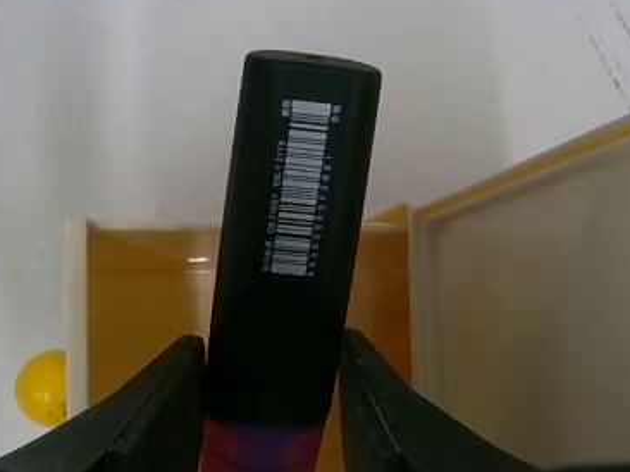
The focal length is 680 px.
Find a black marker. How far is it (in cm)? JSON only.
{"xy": [302, 147], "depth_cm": 11.7}
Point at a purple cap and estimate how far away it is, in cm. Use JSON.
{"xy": [255, 469], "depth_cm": 14.0}
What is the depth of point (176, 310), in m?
0.159
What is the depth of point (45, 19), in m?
0.298
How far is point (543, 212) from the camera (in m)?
0.119
